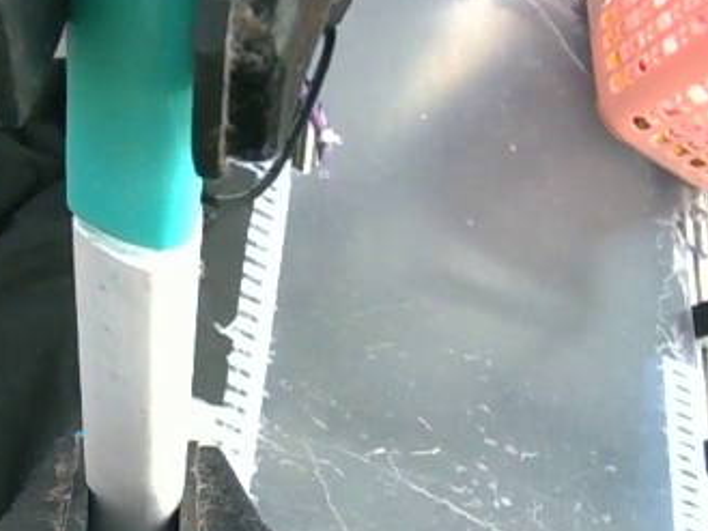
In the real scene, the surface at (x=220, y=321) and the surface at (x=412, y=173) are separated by 20.3 cm, point to point.
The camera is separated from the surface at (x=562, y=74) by 79.8 cm.
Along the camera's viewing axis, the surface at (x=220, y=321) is 47.8 cm out.
